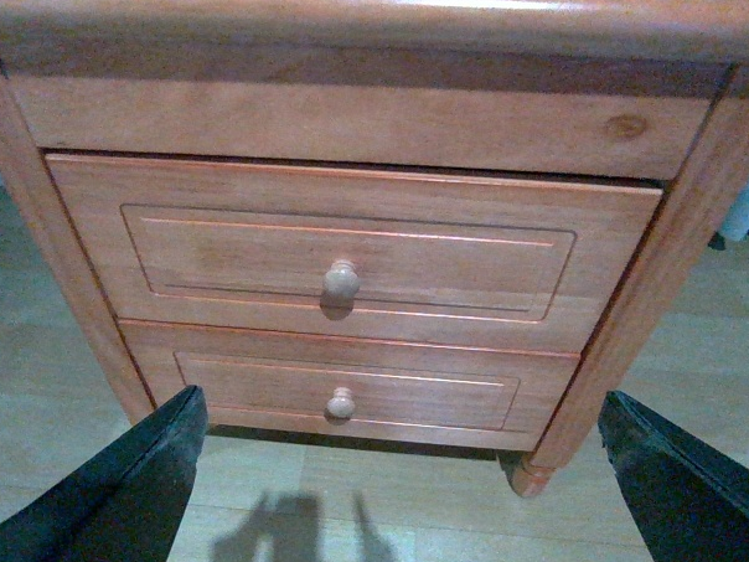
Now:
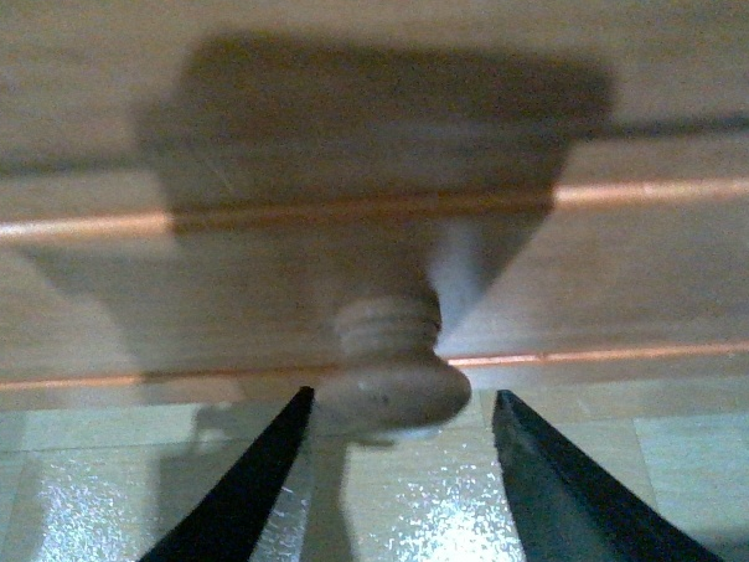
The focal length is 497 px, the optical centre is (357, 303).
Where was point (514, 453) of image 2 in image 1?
on the gripper
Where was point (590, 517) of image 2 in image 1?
on the gripper
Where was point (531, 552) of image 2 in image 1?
on the gripper
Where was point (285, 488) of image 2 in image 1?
on the gripper
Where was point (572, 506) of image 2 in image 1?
on the gripper
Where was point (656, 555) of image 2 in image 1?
on the gripper
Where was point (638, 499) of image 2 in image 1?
on the gripper
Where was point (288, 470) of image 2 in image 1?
on the gripper
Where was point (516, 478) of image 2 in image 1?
on the gripper
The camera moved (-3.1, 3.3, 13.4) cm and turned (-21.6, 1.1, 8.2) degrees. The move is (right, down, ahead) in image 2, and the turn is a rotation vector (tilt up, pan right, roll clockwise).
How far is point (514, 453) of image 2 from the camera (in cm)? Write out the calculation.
In image 1: it moves with the camera, so can't triangulate
Depth by eye: about 8.8 cm
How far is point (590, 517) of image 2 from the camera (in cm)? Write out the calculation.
In image 1: it moves with the camera, so can't triangulate
Depth by eye: about 6.8 cm
